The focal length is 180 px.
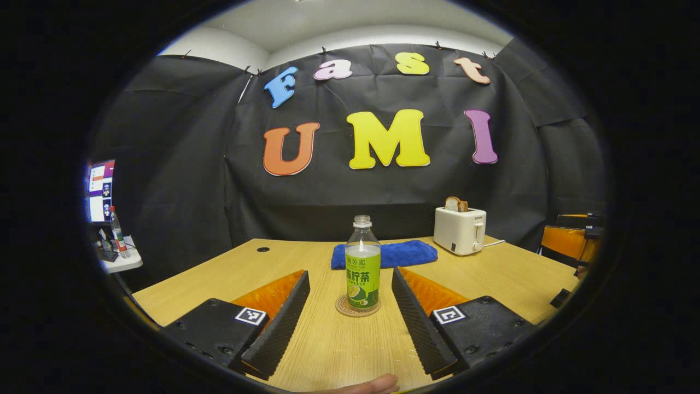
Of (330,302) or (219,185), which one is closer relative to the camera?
(330,302)

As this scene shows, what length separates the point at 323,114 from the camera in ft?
2.246

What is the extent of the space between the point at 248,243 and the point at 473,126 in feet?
3.687

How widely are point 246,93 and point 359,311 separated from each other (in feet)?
4.162

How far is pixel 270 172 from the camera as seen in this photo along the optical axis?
2.280 feet

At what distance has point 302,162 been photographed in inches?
26.77

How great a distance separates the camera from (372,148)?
2.110 feet

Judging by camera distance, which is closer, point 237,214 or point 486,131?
point 486,131

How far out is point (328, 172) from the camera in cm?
66.3

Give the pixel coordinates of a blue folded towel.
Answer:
[383, 254]

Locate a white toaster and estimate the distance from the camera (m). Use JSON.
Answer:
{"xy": [459, 229], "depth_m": 0.442}

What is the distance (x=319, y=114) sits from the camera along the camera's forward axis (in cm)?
68.9

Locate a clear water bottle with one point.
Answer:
[362, 262]

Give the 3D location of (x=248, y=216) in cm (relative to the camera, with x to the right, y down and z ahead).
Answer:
(-48.3, 9.5, 72.7)

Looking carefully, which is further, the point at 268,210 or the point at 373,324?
the point at 268,210

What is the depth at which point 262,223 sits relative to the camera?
72.3cm

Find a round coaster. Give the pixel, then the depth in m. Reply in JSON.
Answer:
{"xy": [346, 310], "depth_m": 0.250}

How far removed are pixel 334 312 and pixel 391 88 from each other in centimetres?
91.2

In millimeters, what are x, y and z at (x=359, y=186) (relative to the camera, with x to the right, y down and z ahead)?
(37, -51, 648)

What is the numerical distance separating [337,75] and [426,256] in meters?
0.971

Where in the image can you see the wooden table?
(338,351)

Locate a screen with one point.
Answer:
(101, 189)

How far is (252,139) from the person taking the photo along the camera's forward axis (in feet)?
2.351
